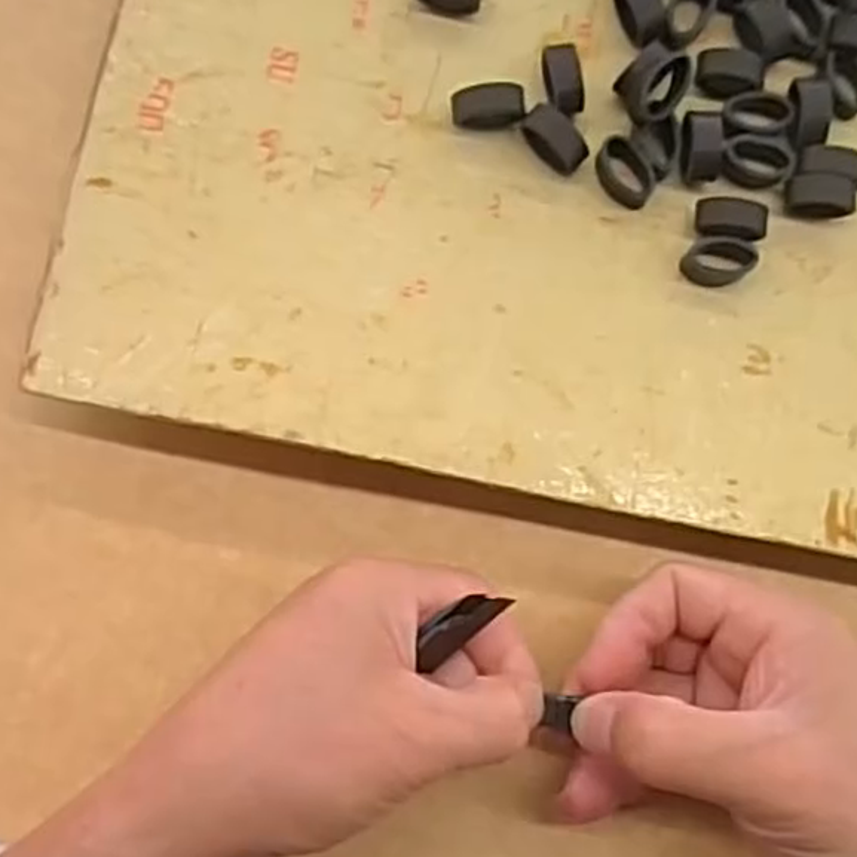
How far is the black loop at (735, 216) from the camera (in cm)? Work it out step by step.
Edges: (694, 214), (767, 222)
Real size ≈ 2.3 cm
Size in pixels = sqrt((767 - 694)^2 + (222 - 214)^2) = 73 px
Focal length ≈ 1010 px
Depth = focal length * real size / size in pixels = 1010 * 2.3 / 73 = 31.8 cm
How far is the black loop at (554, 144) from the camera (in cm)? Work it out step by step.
Edges: (530, 111), (579, 166)
Real size ≈ 2.3 cm
Size in pixels = sqrt((579 - 530)^2 + (166 - 111)^2) = 74 px
Depth = focal length * real size / size in pixels = 1010 * 2.3 / 74 = 31.4 cm
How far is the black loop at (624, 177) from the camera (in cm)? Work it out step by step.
Edges: (601, 147), (646, 201)
Real size ≈ 2.2 cm
Size in pixels = sqrt((646 - 601)^2 + (201 - 147)^2) = 70 px
Depth = focal length * real size / size in pixels = 1010 * 2.2 / 70 = 31.7 cm
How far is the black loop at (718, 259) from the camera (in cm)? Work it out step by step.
Edges: (679, 262), (757, 262)
Real size ≈ 2.5 cm
Size in pixels = 757 - 679 = 78 px
Depth = focal length * real size / size in pixels = 1010 * 2.5 / 78 = 32.4 cm
